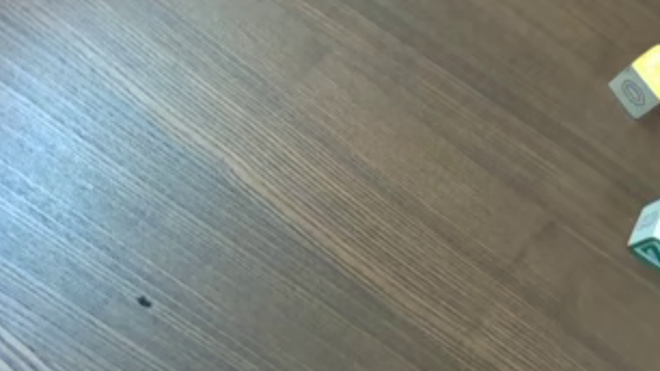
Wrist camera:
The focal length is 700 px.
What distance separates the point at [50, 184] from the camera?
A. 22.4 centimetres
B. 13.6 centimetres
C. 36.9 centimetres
C
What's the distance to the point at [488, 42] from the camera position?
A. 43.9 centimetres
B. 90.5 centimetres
A
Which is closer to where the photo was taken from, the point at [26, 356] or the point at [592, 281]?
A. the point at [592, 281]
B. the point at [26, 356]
B
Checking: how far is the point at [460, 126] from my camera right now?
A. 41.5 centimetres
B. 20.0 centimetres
A
